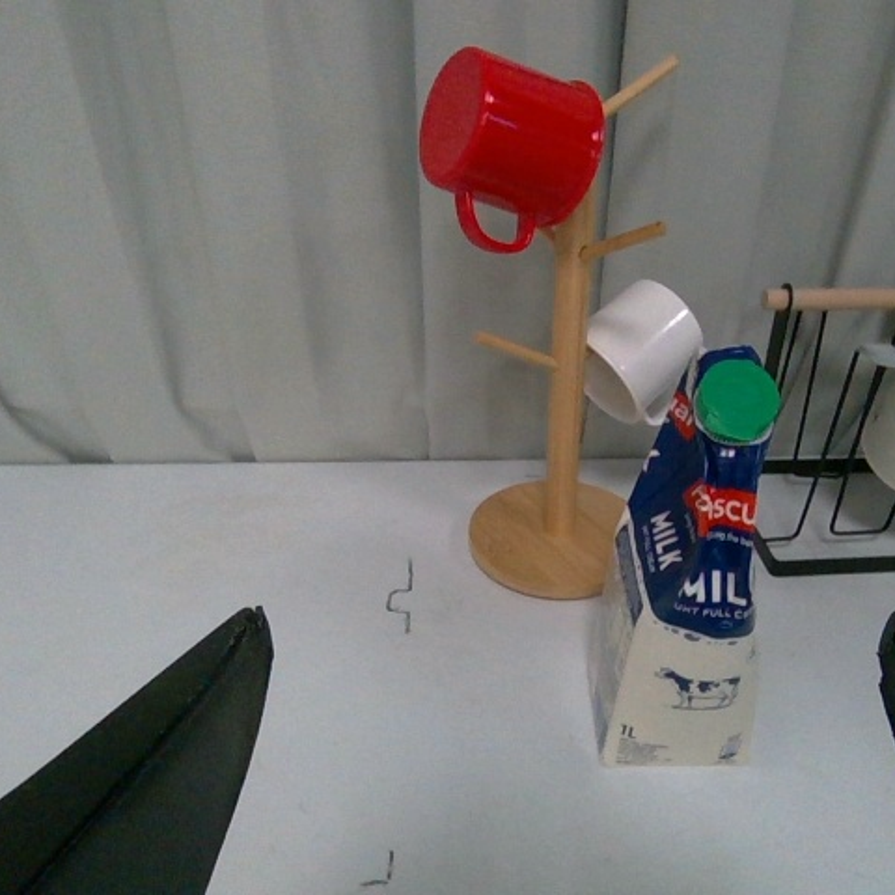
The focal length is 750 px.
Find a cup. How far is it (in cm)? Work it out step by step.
Pixel: (513, 138)
Opposite edges: (475, 244), (533, 69)
Size in the image = √((533 - 475)² + (244 - 69)²) = 184 px
Physical size ≈ 8.3 cm
Distance from the camera = focal length · physical size / size in the image = 750 · 8.3 / 184 = 33.8 cm
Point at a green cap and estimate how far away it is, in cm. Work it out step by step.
Pixel: (737, 390)
Opposite edges: (696, 401), (778, 401)
Size in the image = 778 - 696 = 82 px
Physical size ≈ 2.9 cm
Distance from the camera = focal length · physical size / size in the image = 750 · 2.9 / 82 = 26.5 cm
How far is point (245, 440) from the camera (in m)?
0.595
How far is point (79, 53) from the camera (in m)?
0.414
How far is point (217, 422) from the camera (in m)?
0.579
